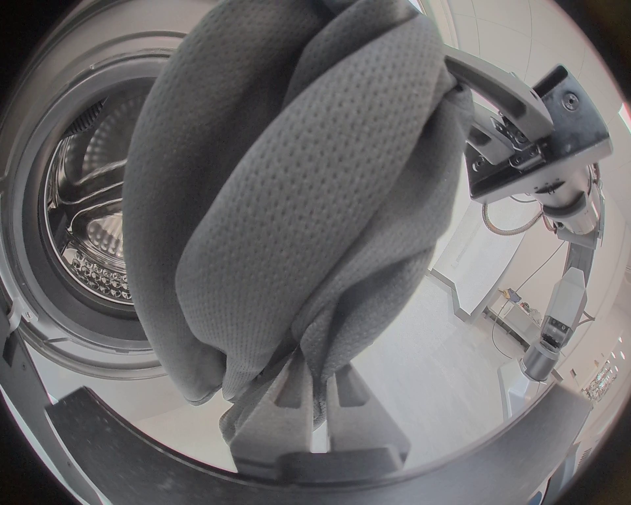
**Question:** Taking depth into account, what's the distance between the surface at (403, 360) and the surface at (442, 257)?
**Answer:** 192.3 cm

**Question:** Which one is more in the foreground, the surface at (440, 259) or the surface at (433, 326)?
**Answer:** the surface at (433, 326)

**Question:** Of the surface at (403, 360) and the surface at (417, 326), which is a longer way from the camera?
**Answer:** the surface at (417, 326)

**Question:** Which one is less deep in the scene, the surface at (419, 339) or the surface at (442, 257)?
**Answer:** the surface at (419, 339)

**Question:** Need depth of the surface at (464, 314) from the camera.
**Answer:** 131.0 cm

